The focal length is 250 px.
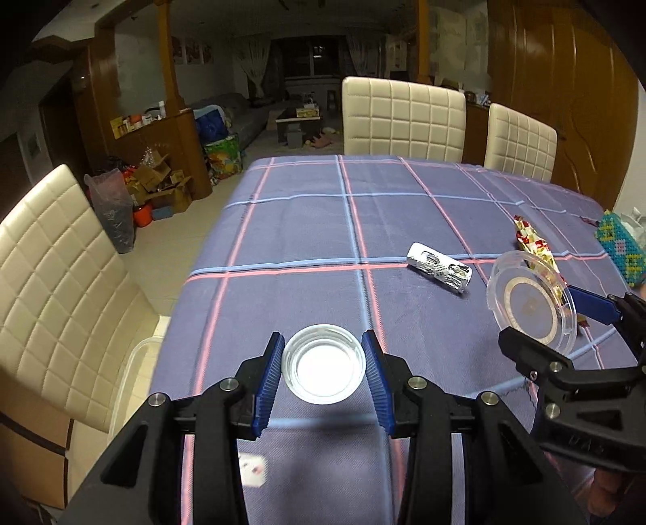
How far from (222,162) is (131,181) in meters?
0.99

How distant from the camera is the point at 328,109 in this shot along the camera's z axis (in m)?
4.87

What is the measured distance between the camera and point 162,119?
1.50 meters

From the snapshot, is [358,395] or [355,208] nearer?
[358,395]

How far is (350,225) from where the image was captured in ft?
1.10

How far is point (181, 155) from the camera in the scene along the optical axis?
1.76 metres

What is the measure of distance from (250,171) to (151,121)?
6.813 feet

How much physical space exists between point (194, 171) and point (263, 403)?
2382 millimetres

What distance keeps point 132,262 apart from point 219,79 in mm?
4287

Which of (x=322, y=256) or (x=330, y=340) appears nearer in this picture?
(x=330, y=340)

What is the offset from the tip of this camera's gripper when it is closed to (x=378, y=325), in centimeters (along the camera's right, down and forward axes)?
(5.2, 1.3, 9.4)

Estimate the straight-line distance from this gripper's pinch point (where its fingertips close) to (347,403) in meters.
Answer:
0.08

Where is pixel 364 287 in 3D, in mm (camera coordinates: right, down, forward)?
(43, 14, 257)

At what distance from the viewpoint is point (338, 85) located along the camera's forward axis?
478.4cm

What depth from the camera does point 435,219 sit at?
1.139 ft

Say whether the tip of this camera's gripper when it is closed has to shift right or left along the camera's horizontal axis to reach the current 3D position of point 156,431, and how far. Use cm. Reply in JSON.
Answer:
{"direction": "left", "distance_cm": 4.8}

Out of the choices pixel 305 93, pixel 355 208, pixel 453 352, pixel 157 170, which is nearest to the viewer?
pixel 453 352

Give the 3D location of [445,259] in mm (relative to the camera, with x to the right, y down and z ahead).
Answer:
(132, -16, 245)

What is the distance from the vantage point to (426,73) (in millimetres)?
1366

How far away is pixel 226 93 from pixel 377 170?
5.39 m

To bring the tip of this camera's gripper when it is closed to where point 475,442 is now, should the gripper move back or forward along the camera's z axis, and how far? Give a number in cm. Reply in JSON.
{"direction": "back", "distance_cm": 7.9}

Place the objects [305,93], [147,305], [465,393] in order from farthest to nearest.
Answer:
1. [305,93]
2. [147,305]
3. [465,393]

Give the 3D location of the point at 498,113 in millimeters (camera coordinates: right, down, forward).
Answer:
(580, -530, 532)

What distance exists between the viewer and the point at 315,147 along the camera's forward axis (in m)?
2.94

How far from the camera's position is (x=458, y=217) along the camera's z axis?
0.35 meters

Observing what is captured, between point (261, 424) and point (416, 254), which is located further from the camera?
point (416, 254)
